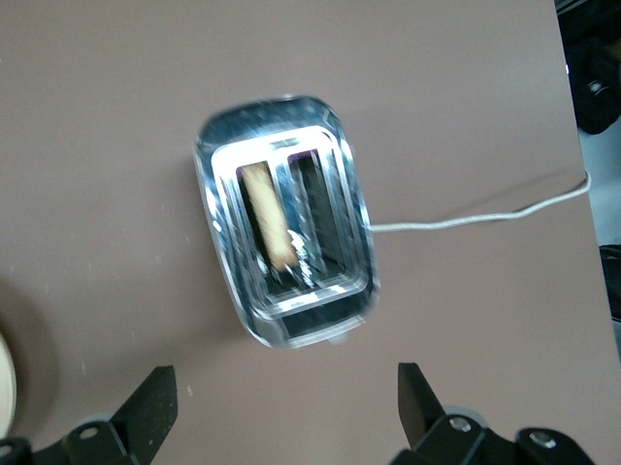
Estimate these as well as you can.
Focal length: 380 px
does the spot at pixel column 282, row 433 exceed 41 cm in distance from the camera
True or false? true
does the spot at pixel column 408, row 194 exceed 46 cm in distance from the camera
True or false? true
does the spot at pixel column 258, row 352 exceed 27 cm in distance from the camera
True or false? true
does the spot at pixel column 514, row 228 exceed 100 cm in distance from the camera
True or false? false
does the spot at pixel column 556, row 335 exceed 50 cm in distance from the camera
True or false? true
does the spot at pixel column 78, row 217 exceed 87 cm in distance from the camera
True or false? false
